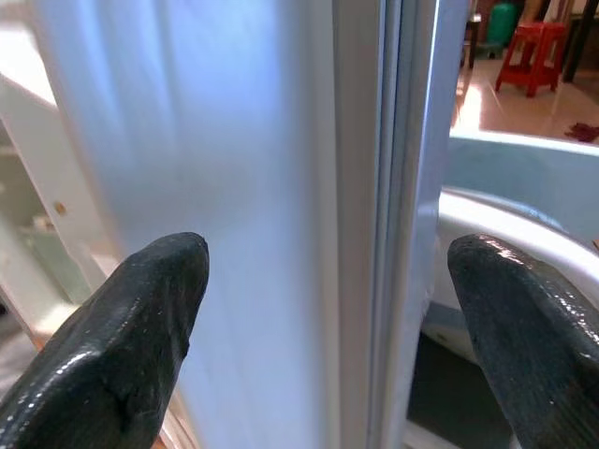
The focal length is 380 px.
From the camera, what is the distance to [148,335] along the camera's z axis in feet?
0.217

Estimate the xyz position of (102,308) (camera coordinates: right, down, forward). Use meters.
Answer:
(-0.034, 0.015, 0.063)

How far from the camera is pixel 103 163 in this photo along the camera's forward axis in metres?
0.129

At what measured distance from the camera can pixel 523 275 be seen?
2.81 inches

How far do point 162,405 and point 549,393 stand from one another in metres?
0.065

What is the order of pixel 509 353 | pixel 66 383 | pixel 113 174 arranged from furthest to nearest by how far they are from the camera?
1. pixel 113 174
2. pixel 509 353
3. pixel 66 383

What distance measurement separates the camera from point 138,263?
0.238ft

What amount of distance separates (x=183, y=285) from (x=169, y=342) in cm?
1.1

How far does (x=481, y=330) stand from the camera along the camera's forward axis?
83 mm

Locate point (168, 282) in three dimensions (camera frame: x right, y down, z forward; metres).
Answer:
(-0.026, 0.012, 0.073)

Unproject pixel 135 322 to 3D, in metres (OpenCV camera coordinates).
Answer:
(-0.028, 0.017, 0.063)

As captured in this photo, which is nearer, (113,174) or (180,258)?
(180,258)

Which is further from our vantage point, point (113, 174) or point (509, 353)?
point (113, 174)

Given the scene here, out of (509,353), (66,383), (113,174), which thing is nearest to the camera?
(66,383)

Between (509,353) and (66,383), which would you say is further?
(509,353)

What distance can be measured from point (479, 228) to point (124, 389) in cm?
24.0

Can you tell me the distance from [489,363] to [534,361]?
0.016 m

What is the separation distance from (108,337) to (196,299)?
0.020 metres

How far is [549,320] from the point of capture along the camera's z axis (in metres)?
0.062

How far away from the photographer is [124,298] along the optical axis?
65 millimetres

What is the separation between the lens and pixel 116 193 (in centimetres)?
13.5

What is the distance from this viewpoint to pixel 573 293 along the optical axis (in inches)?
2.59
